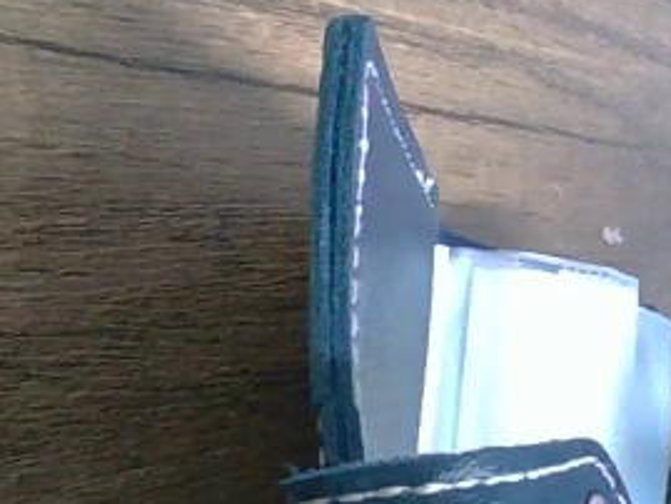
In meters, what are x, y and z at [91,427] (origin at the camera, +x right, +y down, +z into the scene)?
(-0.028, 0.020, 0.111)

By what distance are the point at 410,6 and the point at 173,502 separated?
0.289 ft

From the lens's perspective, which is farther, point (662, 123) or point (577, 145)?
point (662, 123)

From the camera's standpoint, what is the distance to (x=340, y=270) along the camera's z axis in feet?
0.28

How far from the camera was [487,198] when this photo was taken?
177mm

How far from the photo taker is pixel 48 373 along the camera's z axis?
0.351 ft

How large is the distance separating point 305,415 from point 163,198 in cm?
3.8

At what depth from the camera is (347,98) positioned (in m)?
0.09

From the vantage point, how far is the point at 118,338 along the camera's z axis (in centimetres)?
11.5

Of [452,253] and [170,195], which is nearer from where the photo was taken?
[170,195]

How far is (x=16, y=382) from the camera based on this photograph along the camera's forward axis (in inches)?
4.10

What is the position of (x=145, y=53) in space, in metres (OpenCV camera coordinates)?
(-0.023, -0.023, 0.121)

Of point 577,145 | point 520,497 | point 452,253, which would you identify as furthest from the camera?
point 577,145

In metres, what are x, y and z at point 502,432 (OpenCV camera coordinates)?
(0.026, 0.028, 0.150)

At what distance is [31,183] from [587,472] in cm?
6.6

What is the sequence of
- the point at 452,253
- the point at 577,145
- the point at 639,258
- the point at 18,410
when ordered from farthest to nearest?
the point at 639,258, the point at 577,145, the point at 452,253, the point at 18,410

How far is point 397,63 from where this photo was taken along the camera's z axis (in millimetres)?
159

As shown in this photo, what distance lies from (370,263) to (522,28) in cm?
11.2

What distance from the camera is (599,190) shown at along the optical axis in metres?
0.21

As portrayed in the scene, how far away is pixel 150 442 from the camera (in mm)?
117

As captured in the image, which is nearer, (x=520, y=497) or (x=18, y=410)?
(x=520, y=497)

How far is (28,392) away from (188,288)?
0.03 m
